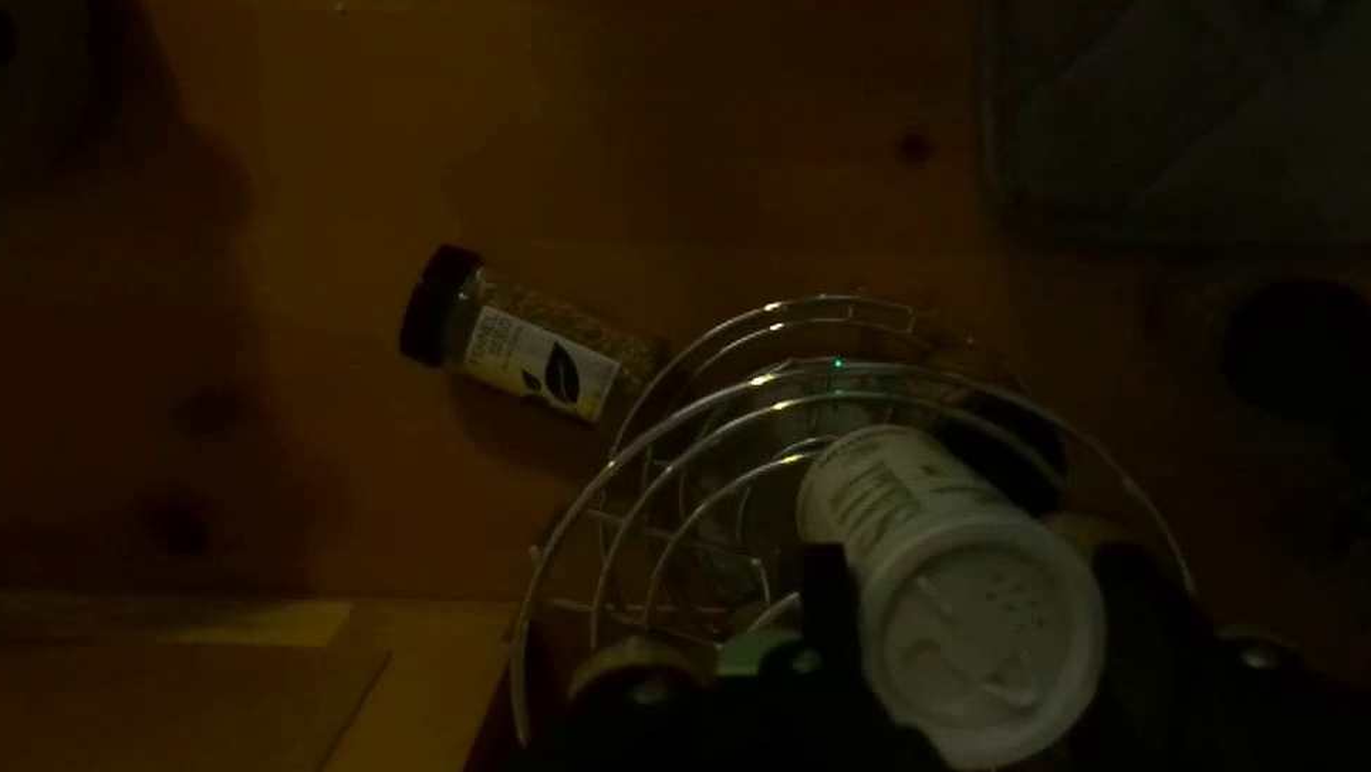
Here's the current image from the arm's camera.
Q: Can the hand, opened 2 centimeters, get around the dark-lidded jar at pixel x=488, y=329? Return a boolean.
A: false
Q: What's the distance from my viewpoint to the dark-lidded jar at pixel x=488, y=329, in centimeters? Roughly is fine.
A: approximately 37 centimeters
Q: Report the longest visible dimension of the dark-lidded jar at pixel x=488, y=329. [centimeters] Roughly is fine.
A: approximately 9 centimeters
